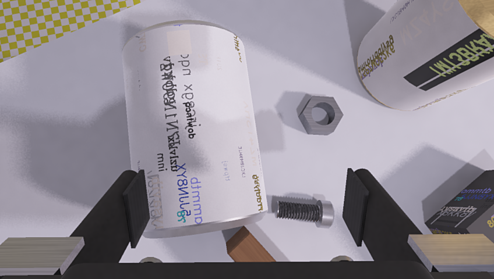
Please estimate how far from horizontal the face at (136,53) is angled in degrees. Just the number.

40

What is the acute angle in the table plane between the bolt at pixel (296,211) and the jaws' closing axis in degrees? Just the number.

6

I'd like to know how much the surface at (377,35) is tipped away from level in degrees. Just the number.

90

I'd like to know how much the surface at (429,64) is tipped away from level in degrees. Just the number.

90

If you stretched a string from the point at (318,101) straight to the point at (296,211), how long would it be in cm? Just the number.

8

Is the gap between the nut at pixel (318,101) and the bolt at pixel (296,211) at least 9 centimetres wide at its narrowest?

no

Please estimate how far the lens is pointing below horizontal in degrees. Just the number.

79

